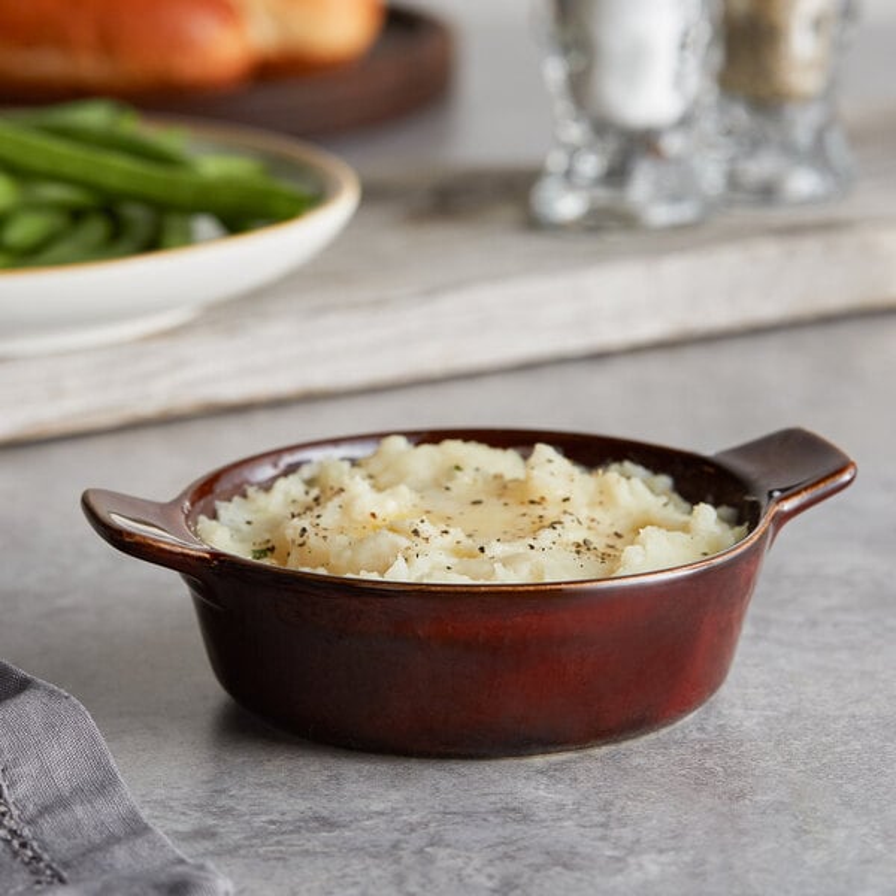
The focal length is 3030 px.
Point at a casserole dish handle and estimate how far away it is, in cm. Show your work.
Position in the image: (790, 471)
Edge pixels: (716, 459), (854, 477)
Apparent span = sqrt((854 - 716)^2 + (477 - 459)^2) = 139 px
Real span: about 2.9 cm
Depth = focal length * real span / apparent span = 3030 * 2.9 / 139 = 63.2 cm
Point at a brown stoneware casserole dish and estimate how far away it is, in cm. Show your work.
Position in the image: (489, 626)
Edge pixels: (202, 632), (853, 477)
Apparent span = sqrt((853 - 202)^2 + (632 - 477)^2) = 669 px
Real span: about 12.9 cm
Depth = focal length * real span / apparent span = 3030 * 12.9 / 669 = 58.4 cm
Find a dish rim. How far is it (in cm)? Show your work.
Position in the image: (462, 589)
Edge pixels: (170, 504), (766, 530)
Apparent span = sqrt((766 - 170)^2 + (530 - 504)^2) = 597 px
Real span: about 11.4 cm
Depth = focal length * real span / apparent span = 3030 * 11.4 / 597 = 57.9 cm
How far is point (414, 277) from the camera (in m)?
0.908
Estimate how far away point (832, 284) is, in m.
0.947
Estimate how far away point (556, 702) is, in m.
0.584
